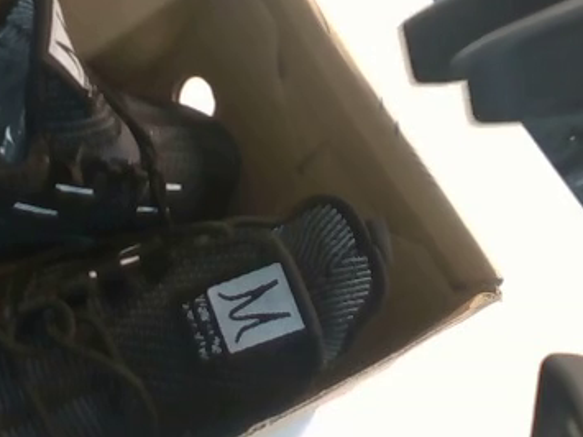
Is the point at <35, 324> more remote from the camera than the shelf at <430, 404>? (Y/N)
There isn't a shelf in this view.

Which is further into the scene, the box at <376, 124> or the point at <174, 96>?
The point at <174, 96> is more distant.

